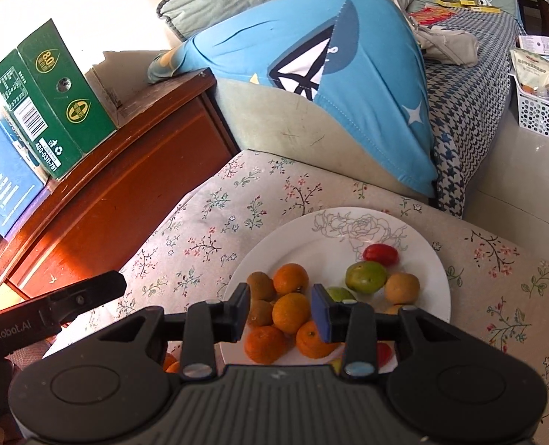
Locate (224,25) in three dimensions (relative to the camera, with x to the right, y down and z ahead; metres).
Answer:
(-0.065, -0.253, 0.283)

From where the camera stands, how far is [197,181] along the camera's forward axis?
443 millimetres

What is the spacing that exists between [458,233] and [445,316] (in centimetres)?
8.7

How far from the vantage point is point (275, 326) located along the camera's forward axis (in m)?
0.212

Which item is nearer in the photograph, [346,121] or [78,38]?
[346,121]

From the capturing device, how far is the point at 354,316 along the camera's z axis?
0.083 m

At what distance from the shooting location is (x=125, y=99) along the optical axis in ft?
1.988

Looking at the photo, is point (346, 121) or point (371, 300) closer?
point (371, 300)

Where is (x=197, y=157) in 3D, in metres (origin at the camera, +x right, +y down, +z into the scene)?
(-0.125, -0.106, 0.428)

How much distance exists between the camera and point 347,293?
0.201 meters

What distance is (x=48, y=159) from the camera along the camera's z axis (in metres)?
0.262

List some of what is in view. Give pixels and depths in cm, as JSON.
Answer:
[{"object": "green fruit", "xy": [367, 277], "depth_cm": 20.4}, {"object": "red fruit", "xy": [380, 255], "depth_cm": 21.7}, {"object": "floral cloth", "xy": [215, 213], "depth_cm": 37.8}, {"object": "white plate", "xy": [411, 232], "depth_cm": 22.5}, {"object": "tan fruit", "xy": [402, 288], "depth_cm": 18.5}]

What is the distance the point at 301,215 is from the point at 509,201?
25.52 inches

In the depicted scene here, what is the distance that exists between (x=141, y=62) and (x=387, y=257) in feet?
2.511

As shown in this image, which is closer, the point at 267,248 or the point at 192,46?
the point at 267,248

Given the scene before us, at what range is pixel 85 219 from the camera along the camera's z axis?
337 mm

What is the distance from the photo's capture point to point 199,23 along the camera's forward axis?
487 mm

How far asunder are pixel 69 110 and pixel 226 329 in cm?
34.2
